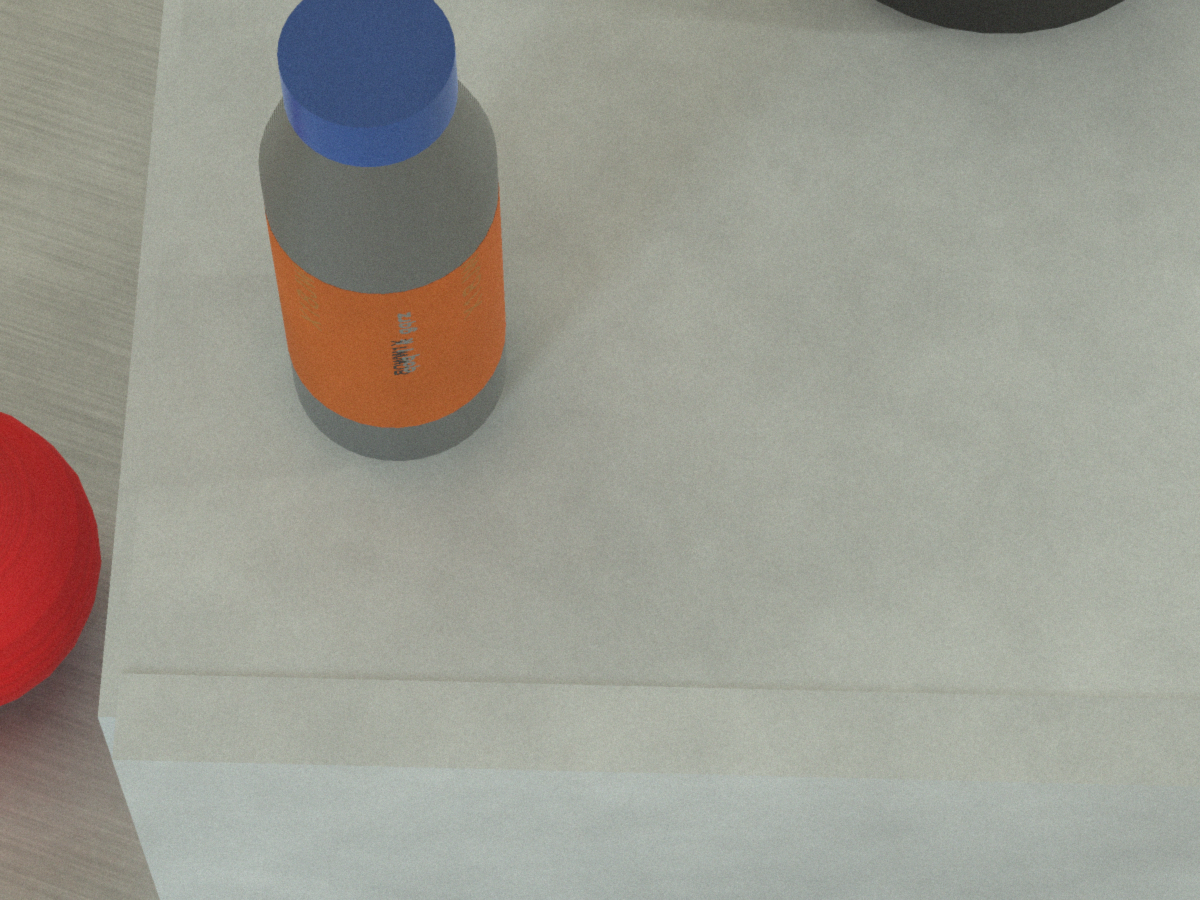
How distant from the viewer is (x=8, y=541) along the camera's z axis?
862mm

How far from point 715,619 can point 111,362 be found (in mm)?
319

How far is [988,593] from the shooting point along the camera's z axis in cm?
68.6

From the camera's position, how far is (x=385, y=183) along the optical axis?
0.61 metres

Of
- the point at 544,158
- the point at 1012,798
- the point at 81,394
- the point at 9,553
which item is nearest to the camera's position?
the point at 1012,798

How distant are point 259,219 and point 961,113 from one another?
0.14 metres

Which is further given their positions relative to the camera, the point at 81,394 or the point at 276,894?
the point at 81,394

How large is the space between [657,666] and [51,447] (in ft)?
0.86

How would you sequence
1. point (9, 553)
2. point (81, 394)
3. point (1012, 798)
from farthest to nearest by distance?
point (81, 394) → point (9, 553) → point (1012, 798)

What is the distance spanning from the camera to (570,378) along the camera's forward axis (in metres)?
0.71

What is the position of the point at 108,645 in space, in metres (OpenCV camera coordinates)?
(-0.094, 0.037, 0.681)

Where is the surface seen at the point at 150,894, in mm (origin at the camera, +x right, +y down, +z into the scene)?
(-112, 111, 894)

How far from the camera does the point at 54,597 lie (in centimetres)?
87.2

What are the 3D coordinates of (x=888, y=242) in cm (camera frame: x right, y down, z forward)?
(5.8, -4.2, 71.9)

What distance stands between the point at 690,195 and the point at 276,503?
0.11 metres

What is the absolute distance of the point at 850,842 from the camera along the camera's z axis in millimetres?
702

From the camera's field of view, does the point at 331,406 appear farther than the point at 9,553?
No

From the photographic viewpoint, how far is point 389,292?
636 mm

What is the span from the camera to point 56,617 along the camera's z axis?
87.5 cm

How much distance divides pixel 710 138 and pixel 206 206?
4.06 inches

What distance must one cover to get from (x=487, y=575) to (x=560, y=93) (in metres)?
0.11

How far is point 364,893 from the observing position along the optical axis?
738 mm
